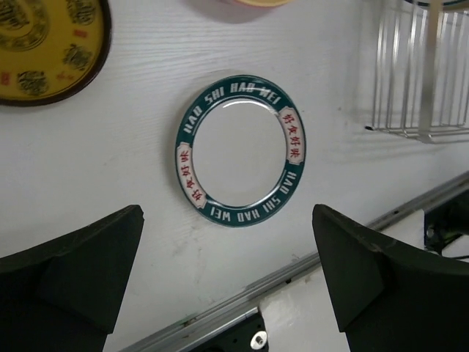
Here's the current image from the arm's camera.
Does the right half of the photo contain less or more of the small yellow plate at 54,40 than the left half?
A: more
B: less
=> B
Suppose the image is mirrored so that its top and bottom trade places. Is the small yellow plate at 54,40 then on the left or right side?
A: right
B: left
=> B
